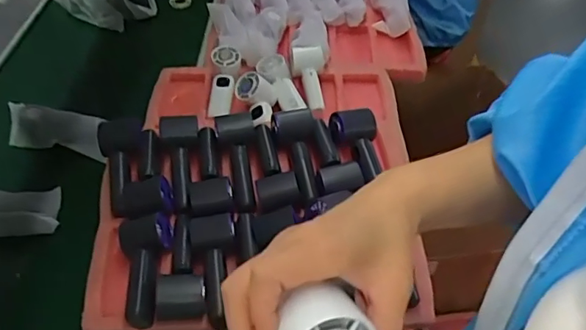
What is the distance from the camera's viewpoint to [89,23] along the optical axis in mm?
1148

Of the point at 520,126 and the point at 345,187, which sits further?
the point at 345,187

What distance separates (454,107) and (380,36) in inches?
24.93

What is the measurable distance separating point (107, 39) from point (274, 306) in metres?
1.052

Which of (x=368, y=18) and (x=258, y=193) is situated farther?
(x=368, y=18)

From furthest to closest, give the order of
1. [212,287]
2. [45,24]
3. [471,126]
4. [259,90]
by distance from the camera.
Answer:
[45,24]
[259,90]
[212,287]
[471,126]

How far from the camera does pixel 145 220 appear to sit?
67.3cm

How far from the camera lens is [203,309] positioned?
607mm

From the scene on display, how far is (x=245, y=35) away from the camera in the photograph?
1014 mm

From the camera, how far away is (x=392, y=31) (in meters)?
1.128

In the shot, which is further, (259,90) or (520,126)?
(259,90)

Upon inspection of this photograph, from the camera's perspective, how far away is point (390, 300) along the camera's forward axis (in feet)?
0.976

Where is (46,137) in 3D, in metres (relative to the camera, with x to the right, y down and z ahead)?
(-0.405, -0.046, 0.846)

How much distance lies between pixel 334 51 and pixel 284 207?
49.8 cm

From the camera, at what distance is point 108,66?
1.203 meters

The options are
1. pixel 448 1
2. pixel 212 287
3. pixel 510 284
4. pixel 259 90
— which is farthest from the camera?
pixel 448 1

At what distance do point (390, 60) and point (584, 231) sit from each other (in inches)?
33.54

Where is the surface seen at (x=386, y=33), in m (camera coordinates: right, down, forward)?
(0.195, -0.276, 1.131)

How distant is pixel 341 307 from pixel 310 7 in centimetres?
95.0

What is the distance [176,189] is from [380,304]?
50.5cm

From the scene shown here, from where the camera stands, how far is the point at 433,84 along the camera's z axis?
164.6 cm

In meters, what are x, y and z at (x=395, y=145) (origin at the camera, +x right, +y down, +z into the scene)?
(0.174, -0.033, 0.902)

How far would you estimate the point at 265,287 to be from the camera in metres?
0.268
